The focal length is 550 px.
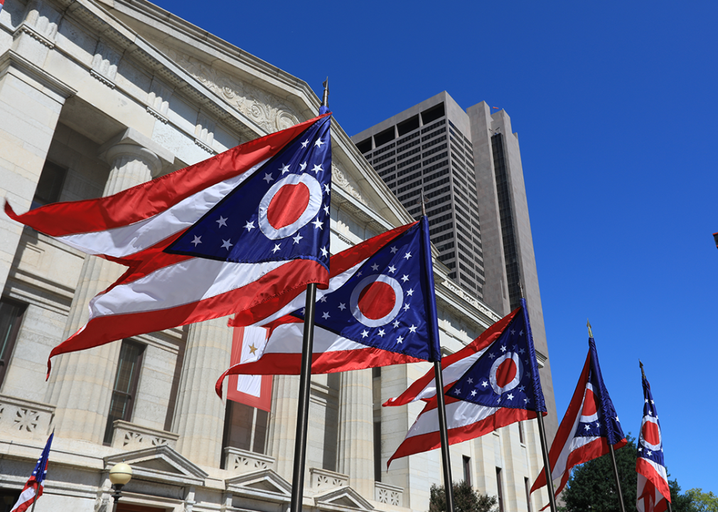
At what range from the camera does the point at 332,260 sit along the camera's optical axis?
36.5 ft

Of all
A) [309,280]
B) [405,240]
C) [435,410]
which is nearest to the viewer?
[309,280]

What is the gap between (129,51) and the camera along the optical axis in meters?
20.7

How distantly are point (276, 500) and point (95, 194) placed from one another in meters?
13.7

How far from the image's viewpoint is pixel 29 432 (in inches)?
561

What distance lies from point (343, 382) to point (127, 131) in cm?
1501

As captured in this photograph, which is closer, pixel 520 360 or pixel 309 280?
pixel 309 280

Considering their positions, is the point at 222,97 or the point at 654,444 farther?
the point at 222,97

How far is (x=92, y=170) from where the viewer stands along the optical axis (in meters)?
22.2

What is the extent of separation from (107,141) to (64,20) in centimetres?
423

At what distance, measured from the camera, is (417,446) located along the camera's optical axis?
13.4 metres

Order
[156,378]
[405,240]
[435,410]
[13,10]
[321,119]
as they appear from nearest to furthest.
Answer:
[321,119] < [405,240] < [435,410] < [13,10] < [156,378]

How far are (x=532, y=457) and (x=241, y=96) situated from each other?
36.4 meters

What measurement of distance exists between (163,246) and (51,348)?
44.0 ft

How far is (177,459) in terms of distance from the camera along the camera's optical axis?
1680 centimetres

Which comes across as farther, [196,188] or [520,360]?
[520,360]

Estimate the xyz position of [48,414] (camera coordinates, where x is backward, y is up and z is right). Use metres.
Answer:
(-14.77, -4.23, -8.29)

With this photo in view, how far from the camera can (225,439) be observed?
75.0 ft

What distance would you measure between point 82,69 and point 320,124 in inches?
542

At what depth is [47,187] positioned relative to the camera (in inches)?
827

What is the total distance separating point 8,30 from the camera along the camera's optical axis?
17375 mm

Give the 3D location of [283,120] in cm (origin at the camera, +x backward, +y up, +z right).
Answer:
(-2777, 680, -380)

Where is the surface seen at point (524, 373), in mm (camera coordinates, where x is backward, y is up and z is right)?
(-13750, -2926, 4129)
